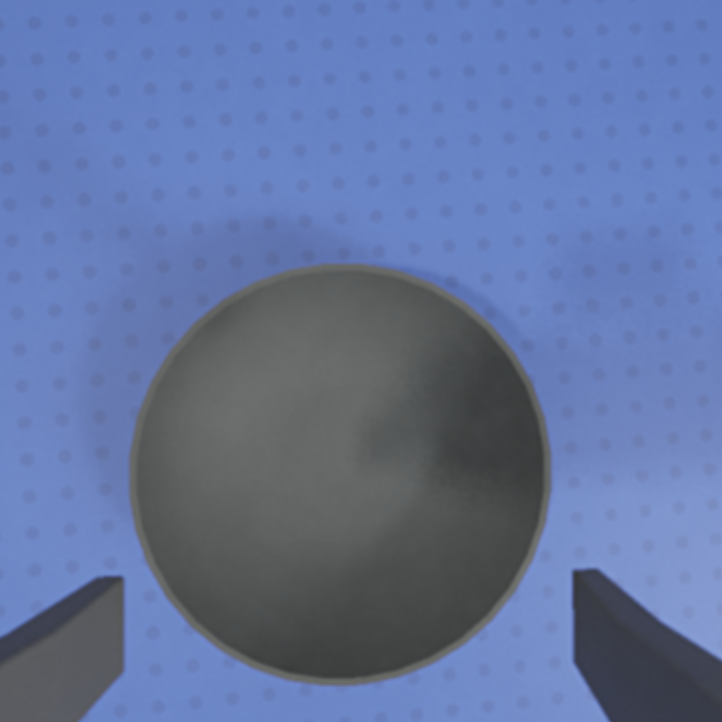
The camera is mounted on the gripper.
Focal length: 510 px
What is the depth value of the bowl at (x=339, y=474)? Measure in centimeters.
Around 24.7 cm
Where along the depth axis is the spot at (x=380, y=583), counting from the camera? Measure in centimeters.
Around 23.7 cm
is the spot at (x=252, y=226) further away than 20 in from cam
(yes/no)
No
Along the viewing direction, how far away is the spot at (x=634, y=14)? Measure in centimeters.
Around 24.9 cm
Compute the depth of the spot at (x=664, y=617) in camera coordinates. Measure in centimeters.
Around 24.4 cm
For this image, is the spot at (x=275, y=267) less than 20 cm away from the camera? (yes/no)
No
